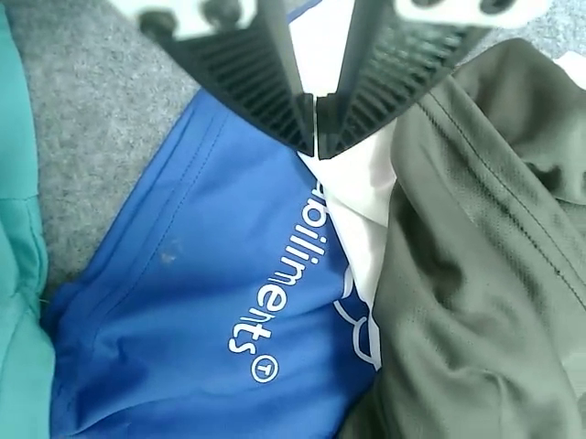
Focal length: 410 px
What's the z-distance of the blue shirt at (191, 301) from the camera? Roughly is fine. approx. 19 cm
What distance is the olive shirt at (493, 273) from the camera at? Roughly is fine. approx. 16 cm
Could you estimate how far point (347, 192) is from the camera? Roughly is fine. approx. 21 cm
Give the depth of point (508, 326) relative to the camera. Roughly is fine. approx. 16 cm
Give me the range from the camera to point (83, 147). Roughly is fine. approx. 21 cm
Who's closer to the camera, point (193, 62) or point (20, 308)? point (193, 62)
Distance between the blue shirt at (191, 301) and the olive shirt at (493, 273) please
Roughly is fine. approx. 13 cm
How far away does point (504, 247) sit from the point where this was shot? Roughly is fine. approx. 18 cm
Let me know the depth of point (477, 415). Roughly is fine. approx. 15 cm
